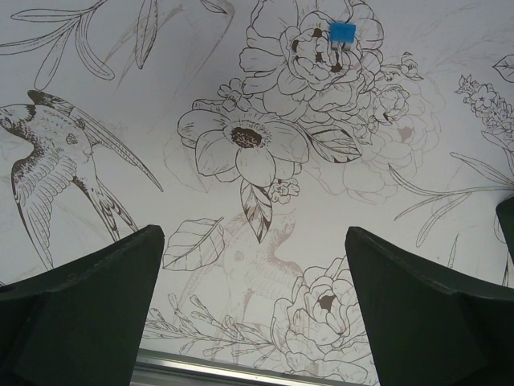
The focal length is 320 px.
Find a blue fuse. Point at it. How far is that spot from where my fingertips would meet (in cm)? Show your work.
Where the fingertips would meet: pixel (244, 232), depth ≈ 15.0 cm
Blue fuse: pixel (341, 31), depth ≈ 23.1 cm
Forward = object depth - fingertip depth = 23.1 - 15.0 = 8.1 cm
Right of the fingertips ≈ 6.9 cm
Down from the fingertips ≈ -13.8 cm
Total distance = √(forward² + right² + down²) = √(8.1² + 6.9² + (-13.8)²) = 17.4 cm
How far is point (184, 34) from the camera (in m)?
0.219
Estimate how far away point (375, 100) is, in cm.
24.5
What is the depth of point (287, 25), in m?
0.227
